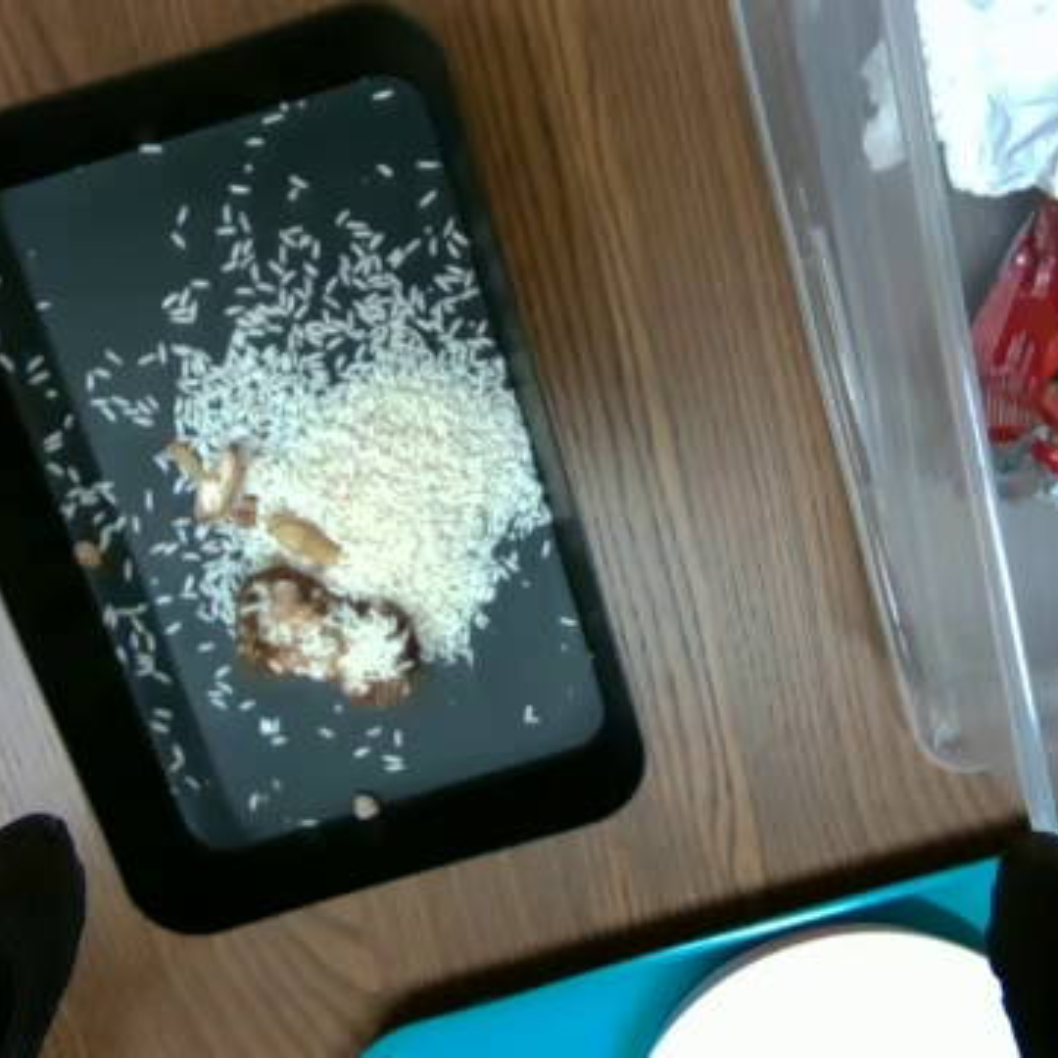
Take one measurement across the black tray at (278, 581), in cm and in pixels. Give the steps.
Physical size ≈ 28.0 cm
Edge pixels: (126, 77), (369, 881)
Size in the image = sqrt((369 - 126)^2 + (881 - 77)^2) = 840 px
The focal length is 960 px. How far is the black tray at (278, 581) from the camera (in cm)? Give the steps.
Distance = focal length * physical size / size in the image = 960 * 28.0 / 840 = 32.0 cm
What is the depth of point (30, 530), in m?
0.324
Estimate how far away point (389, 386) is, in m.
0.332
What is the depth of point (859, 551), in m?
0.359
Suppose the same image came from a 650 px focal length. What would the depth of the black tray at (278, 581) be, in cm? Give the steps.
Distance = focal length * physical size / size in the image = 650 * 28.0 / 840 = 21.7 cm
